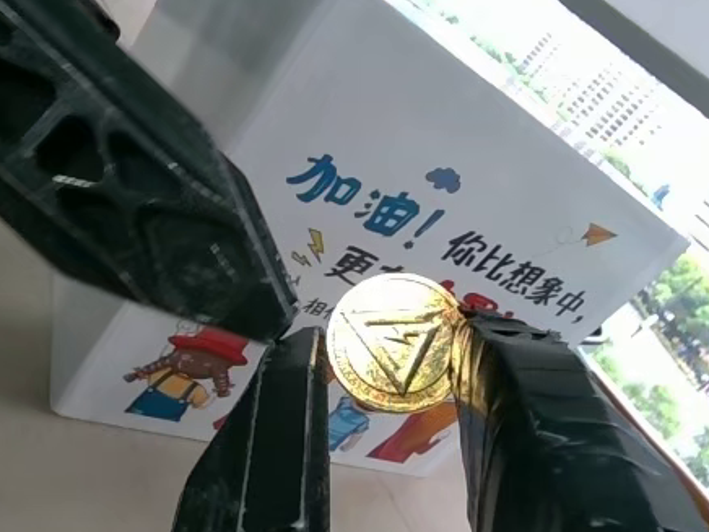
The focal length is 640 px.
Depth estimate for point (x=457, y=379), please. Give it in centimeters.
9.6 centimeters or so.
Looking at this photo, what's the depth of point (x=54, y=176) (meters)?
I'd say 0.073 meters.
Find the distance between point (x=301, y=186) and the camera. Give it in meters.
Depth: 0.147 meters.
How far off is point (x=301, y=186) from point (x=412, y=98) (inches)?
They're about 1.2 inches apart.
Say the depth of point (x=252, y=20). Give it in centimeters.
It's 15.0 centimeters away.
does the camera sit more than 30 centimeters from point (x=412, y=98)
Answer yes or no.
No.
